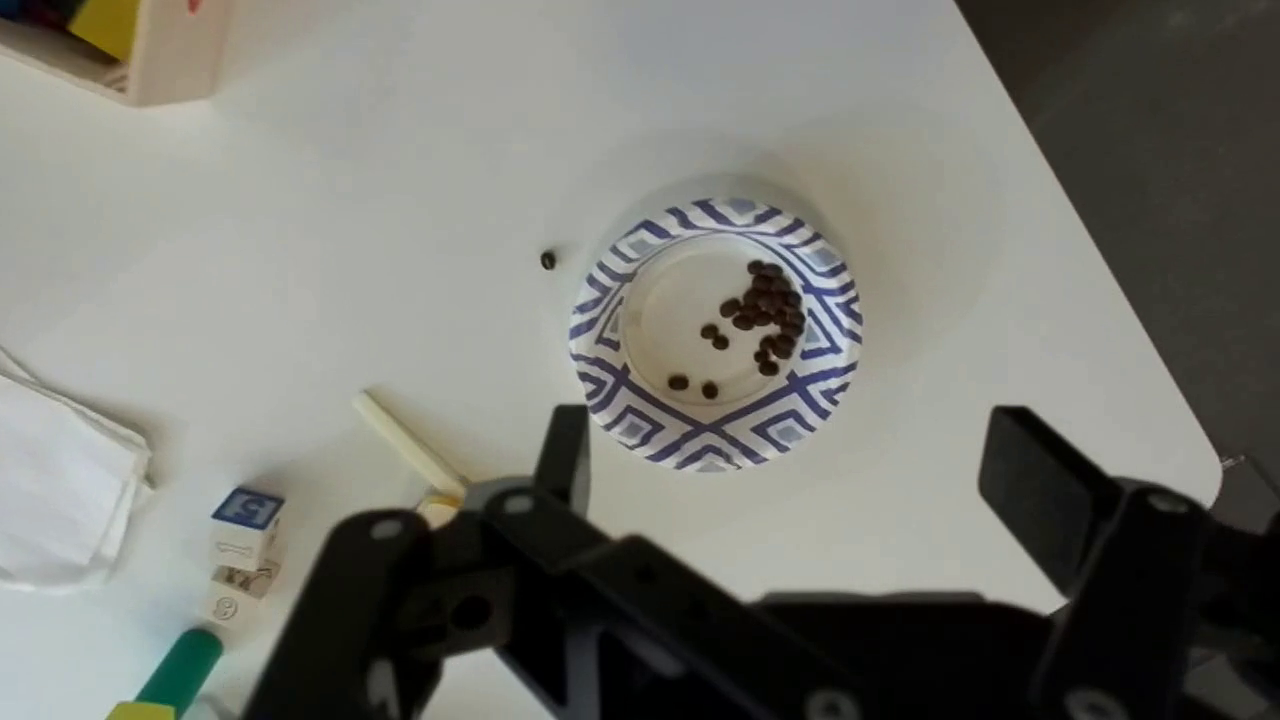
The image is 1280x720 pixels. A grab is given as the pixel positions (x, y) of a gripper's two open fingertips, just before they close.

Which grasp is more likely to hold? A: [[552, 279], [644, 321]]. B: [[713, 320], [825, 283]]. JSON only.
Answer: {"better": "A", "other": "too_narrow"}

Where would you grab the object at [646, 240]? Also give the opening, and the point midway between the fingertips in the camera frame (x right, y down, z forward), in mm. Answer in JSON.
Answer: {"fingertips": [[740, 315], [858, 265]], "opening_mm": 68, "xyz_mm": [83, -39, 399]}

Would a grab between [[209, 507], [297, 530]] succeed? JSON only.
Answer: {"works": true}

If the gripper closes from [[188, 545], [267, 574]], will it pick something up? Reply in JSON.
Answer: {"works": false, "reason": "misses"}

